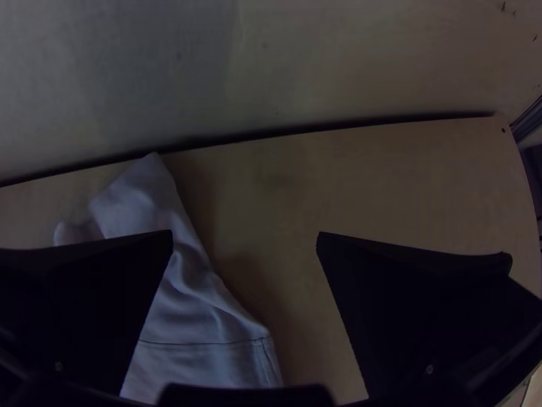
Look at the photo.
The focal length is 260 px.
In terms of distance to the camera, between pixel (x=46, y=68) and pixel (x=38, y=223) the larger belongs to pixel (x=38, y=223).
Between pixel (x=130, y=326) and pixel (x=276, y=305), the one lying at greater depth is pixel (x=276, y=305).
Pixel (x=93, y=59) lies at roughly 0.11 m from the camera.
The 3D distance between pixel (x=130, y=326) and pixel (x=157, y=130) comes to 0.18 m.
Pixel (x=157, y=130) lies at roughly 0.20 m from the camera.
